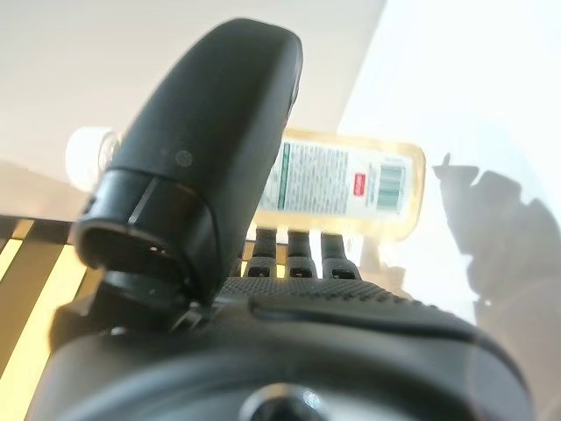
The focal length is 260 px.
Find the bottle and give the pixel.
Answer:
[351, 183]

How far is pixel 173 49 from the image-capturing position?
278 mm

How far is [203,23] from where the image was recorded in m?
0.255

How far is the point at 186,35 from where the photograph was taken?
10.47 inches
